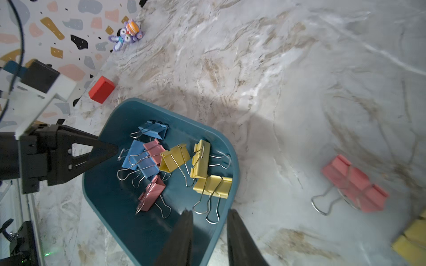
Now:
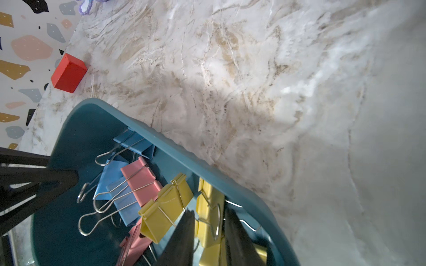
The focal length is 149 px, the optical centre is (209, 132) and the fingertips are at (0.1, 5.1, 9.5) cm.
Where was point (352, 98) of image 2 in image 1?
[274, 95]
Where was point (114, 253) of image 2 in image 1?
[135, 204]
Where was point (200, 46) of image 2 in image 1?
[196, 71]
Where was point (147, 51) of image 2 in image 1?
[161, 74]
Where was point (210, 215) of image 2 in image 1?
[200, 160]
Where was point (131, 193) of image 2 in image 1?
[150, 157]
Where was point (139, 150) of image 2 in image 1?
[156, 132]
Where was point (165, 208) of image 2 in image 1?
[174, 157]
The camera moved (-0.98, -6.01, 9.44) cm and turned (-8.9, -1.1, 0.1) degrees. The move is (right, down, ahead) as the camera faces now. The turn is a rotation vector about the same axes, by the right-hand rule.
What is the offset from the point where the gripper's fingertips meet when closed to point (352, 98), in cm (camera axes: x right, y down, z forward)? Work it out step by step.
Match in image 1: (274, 95)
Lens distortion: small
With the camera's turn undone = (274, 95) rotated by (8.9, 1.1, -0.1) degrees = (281, 69)
Disparity in x = 281 - 352 = -71 px
Pixels from centre = 281 - 209 = 72 px
Depth = (focal length * move right - pixels from centre * move ahead) / disparity = (149 * (-0.98) - 72 * 9.44) / (-71) = (-146.02 - 679.68) / (-71) = -825.7 / (-71) = 11.6 cm
Right of the camera ~ 11.1 cm
Down from the camera ~ -2.4 cm
Offset = (right, down, depth) - fingertips = (11.1, -2.4, 11.6) - (0.1, 5.1, 9.5) = (11.0, -7.5, 2.1) cm
Would closing now pinch that exact spot? no
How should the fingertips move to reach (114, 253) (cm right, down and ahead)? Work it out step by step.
Match in image 1: (135, 204)
Lens distortion: small
With the camera's turn undone = (135, 204) rotated by (8.9, 1.1, -0.1) degrees = (143, 177)
Disparity in y = 177 - 253 = -76 px
Pixels from centre = 177 - 132 = 45 px
Depth = (focal length * move down - pixels from centre * move ahead) / disparity = (149 * (-6.01) - 45 * 9.44) / (-76) = (-895.49 - 424.8) / (-76) = -1320.29 / (-76) = 17.4 cm
Right of the camera ~ -11.1 cm
Down from the camera ~ 13.3 cm
Offset = (right, down, depth) - fingertips = (-11.1, 13.3, 17.4) - (0.1, 5.1, 9.5) = (-11.2, 8.2, 7.9) cm
Would closing now pinch that exact spot? no
